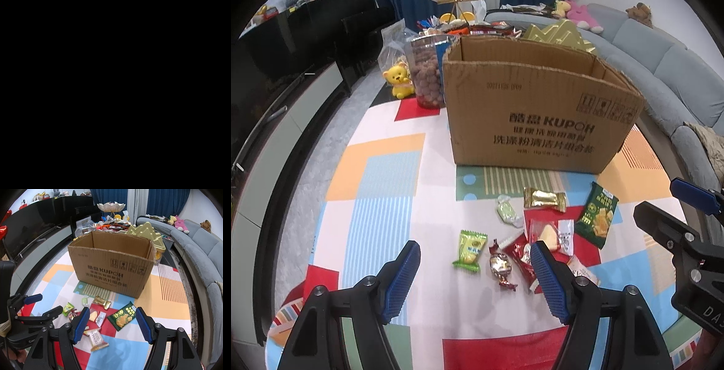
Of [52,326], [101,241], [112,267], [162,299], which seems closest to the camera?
[52,326]

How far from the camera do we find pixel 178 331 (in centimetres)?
6.1

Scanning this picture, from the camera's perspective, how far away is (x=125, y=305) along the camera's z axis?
0.26 m

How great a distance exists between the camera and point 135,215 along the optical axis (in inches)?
68.55

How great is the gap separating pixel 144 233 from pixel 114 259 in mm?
243

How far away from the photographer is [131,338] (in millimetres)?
199

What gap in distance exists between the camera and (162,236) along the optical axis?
1314 millimetres

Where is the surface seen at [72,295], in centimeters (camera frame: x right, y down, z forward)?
(-14.7, 3.9, 28.3)

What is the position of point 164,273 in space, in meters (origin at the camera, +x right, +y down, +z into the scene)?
(0.247, -0.054, 0.354)

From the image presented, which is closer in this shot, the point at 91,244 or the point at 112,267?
the point at 112,267

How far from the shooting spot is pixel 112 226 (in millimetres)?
420

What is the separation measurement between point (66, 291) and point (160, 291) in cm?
36.0

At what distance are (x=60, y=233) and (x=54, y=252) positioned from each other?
1.164ft

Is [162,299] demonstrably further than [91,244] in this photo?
No

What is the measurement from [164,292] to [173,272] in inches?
6.33

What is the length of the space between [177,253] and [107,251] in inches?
66.77

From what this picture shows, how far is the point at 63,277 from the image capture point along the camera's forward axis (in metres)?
0.34

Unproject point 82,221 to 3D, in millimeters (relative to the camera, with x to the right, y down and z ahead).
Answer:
(-208, -433, 439)

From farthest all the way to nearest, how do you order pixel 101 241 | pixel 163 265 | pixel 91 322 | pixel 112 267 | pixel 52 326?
pixel 163 265, pixel 101 241, pixel 91 322, pixel 112 267, pixel 52 326

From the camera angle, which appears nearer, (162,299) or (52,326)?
(52,326)

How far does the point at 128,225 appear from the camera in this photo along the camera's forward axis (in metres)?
0.43

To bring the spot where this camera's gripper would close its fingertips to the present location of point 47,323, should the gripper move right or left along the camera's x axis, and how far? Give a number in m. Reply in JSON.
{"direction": "left", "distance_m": 0.100}

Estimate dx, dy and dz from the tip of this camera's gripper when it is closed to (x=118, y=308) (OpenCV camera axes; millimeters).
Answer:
(16, 37, 128)

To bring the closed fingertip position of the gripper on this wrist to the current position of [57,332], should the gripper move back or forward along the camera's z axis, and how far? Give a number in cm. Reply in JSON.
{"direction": "back", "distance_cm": 6.4}

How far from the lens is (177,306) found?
250mm

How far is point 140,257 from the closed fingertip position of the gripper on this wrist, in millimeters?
109

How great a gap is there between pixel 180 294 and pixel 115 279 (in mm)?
293
